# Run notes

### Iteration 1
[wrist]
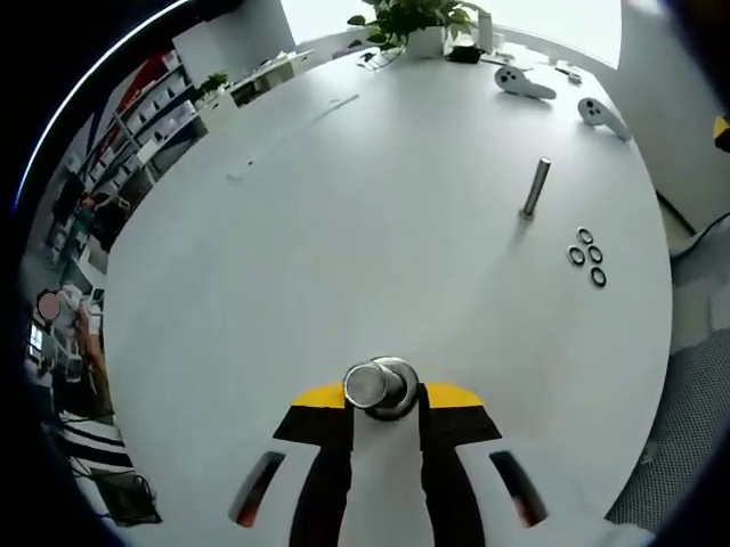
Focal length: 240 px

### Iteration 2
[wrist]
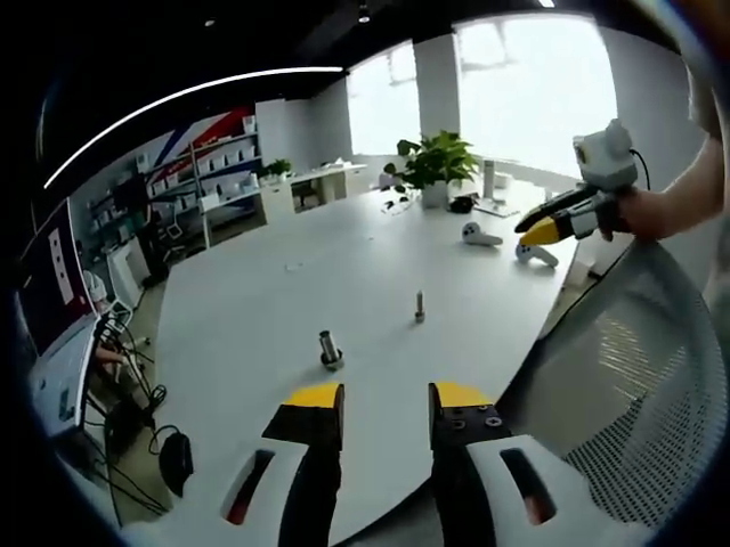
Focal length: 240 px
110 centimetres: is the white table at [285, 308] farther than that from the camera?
nope
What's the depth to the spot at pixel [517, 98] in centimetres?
approx. 172.7 centimetres
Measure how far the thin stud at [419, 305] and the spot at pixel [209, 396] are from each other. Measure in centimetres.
approx. 41.4 centimetres
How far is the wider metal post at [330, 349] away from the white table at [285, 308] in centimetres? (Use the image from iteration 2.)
approx. 21.5 centimetres
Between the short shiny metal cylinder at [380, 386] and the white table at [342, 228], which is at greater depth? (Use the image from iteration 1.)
the white table
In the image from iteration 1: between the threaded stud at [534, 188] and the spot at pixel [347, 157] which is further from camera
the spot at pixel [347, 157]
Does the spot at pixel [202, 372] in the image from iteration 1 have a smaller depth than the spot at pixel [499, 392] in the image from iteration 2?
yep
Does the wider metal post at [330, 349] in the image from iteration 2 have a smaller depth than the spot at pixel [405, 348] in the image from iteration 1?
nope
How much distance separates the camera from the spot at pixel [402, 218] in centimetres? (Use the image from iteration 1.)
approx. 20.4 centimetres
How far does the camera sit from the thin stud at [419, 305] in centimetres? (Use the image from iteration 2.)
approx. 43.0 centimetres
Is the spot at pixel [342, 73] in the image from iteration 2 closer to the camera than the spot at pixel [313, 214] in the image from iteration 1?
nope
